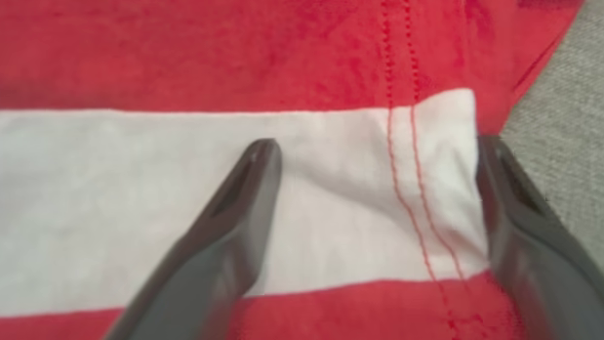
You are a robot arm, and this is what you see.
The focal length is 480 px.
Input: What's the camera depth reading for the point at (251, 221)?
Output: ~87 mm
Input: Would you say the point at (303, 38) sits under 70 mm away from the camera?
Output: No
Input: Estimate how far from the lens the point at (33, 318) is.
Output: ~94 mm
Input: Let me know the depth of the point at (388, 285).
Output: ~90 mm
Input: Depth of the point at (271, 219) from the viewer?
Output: ~97 mm
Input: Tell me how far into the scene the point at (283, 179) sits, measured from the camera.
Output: ~102 mm
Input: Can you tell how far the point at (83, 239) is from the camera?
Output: ~98 mm
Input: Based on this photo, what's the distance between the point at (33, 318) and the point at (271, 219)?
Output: ~45 mm
